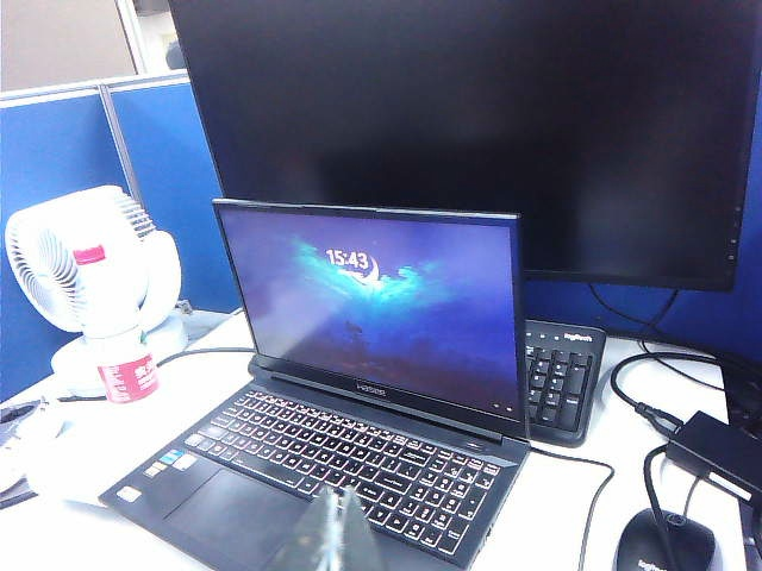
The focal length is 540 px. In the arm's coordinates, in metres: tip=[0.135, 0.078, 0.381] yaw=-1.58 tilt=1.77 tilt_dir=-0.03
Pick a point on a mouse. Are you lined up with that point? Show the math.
Mouse: pixel (666, 545)
Spot straight below the gripper: below the image
Error right in the image: about 0.173 m
Error up in the image: about 0.228 m
Image right, in the arm's axes = (cos(yaw), sin(yaw)) = (cos(-1.58), sin(-1.58)) = (-0.009, -1.000)
Image up, in the arm's axes = (-sin(yaw), cos(yaw)) = (1.000, -0.009)
Move = error right * image right + error up * image up = 0.173 * (-0.009, -1.000) + 0.228 * (1.000, -0.009) = (0.226, -0.175) m
Goal = tip + move = (0.135, 0.078) + (0.226, -0.175) = (0.361, -0.097) m
Length of the move = sqrt(0.226^2 + (-0.175)^2) = 0.286 m
Lined up (within 0.02 m)? 0.286 >= 0.02, so no
